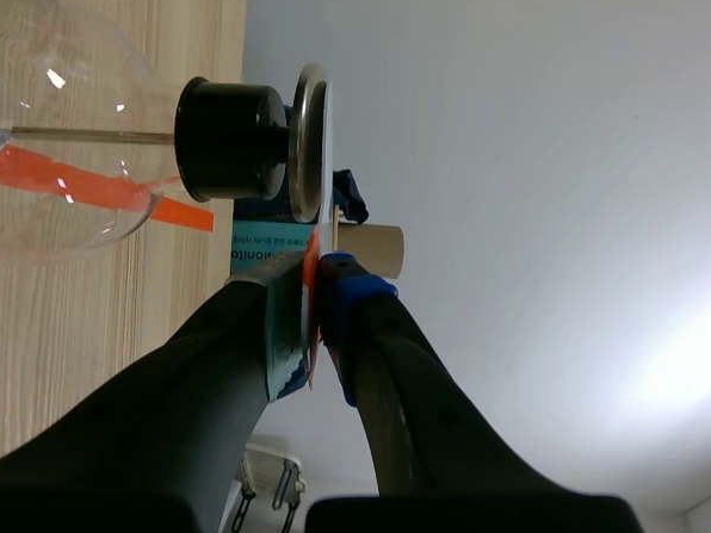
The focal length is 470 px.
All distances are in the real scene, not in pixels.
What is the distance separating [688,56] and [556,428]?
4.457 ft

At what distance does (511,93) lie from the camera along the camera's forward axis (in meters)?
0.926

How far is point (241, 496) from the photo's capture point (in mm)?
2428

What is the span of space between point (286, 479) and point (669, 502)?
1.702 meters

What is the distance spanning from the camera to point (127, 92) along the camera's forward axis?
0.310 metres

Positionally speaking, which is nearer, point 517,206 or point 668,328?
point 517,206

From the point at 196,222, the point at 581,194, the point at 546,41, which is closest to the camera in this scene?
the point at 196,222

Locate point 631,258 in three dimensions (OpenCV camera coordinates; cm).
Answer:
(69.8, -2.1, 116.2)

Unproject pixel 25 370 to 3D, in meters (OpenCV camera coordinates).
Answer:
(-0.167, 0.052, 0.235)

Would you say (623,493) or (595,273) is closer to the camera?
(595,273)

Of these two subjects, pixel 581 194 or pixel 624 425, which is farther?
pixel 624 425

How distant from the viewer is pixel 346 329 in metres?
0.101

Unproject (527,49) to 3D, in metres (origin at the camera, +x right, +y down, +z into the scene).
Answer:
(0.329, -0.415, 0.871)

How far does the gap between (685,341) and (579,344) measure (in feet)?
0.952

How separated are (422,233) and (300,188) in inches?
42.01

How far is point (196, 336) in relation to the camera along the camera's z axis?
83 mm

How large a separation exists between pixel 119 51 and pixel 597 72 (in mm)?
888

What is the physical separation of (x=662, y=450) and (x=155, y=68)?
6.961 ft

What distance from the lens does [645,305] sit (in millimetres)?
1262

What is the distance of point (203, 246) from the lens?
0.456m

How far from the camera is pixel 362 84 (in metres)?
0.939

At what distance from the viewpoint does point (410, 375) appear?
75mm

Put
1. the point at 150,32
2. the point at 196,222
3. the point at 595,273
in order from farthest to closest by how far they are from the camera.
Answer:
the point at 595,273
the point at 196,222
the point at 150,32
